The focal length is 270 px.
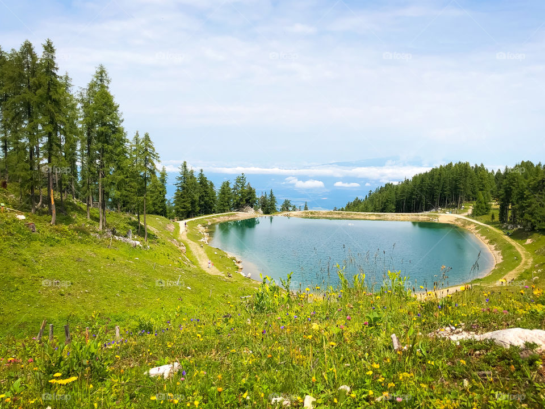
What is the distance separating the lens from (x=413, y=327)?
6.02 metres

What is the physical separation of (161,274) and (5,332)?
42.7 feet

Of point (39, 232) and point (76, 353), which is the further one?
point (39, 232)

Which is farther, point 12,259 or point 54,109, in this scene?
point 54,109

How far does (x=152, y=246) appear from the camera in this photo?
34.7 metres

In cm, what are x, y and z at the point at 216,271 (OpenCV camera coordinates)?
(-725, 865, 3547)

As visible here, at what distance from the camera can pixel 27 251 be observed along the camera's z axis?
64.0ft

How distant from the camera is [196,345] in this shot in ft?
22.2

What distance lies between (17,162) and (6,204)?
4.11 meters

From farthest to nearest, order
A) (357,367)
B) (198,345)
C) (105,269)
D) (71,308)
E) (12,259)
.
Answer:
(105,269)
(12,259)
(71,308)
(198,345)
(357,367)

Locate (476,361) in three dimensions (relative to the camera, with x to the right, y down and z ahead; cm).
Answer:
(355, 273, 477)

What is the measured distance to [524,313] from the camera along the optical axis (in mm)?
6168

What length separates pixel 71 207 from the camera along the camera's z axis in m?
33.1

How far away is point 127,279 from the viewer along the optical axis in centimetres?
2072

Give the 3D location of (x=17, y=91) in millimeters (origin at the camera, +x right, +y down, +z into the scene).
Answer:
(-24944, -11015, 26750)

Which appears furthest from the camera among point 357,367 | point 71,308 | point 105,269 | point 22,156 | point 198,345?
point 22,156

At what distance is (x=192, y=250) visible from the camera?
153 feet

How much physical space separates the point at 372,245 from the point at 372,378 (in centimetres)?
5512

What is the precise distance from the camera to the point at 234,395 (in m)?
4.47

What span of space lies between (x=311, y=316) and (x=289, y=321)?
0.70 m

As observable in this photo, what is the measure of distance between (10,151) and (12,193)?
466cm

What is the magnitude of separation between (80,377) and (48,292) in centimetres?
1446

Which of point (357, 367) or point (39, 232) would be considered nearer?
point (357, 367)
